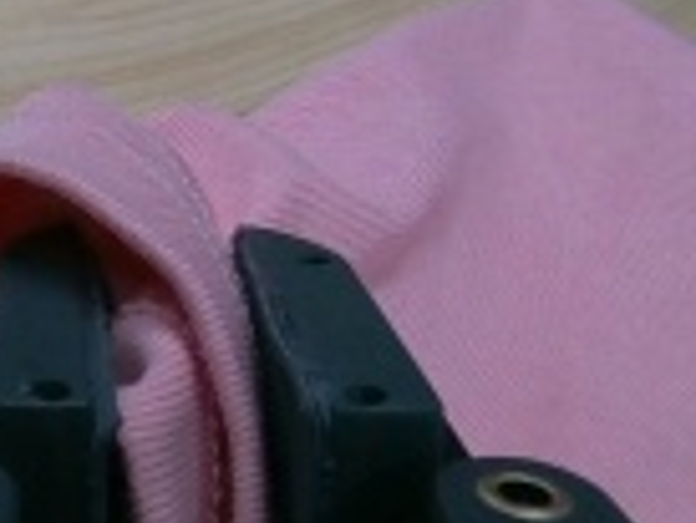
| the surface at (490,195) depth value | 0.15 m |
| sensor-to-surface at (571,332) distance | 0.14 m |
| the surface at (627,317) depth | 0.15 m |
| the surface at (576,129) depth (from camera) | 0.16 m |
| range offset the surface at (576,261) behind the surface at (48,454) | 0.08 m |
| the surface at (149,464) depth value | 0.08 m |
